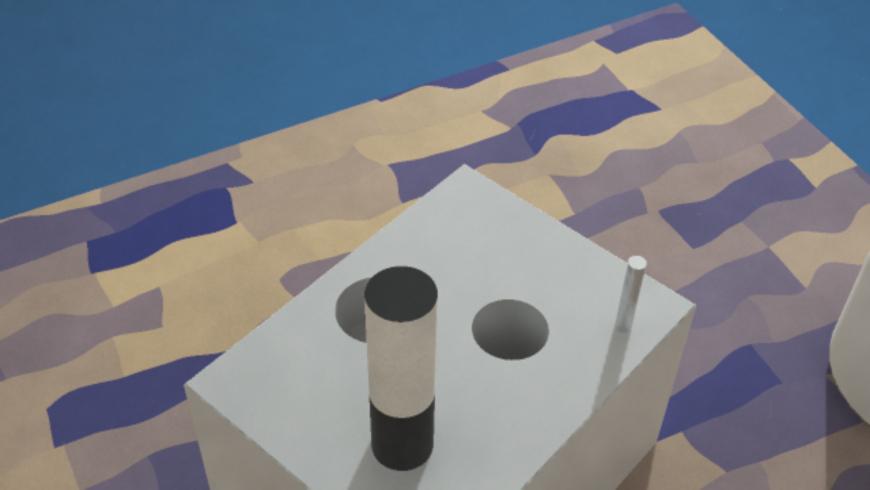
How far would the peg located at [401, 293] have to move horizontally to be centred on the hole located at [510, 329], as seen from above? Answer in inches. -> 1.9
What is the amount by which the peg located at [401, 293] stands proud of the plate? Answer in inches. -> 2.4
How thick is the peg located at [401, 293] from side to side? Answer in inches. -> 0.6
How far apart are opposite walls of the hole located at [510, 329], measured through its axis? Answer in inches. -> 0.9
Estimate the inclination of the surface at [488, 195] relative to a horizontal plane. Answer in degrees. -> 0
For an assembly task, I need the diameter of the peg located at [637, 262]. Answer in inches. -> 0.2
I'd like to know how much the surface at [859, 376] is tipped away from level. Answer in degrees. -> 90
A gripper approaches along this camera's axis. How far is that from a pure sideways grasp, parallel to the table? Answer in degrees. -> 47
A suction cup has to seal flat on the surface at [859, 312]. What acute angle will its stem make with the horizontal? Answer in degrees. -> 0
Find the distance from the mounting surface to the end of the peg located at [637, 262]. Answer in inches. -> 1.1
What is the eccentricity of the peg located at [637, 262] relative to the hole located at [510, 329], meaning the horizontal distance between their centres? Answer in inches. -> 1.3
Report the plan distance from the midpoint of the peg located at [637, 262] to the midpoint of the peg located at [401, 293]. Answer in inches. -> 2.9
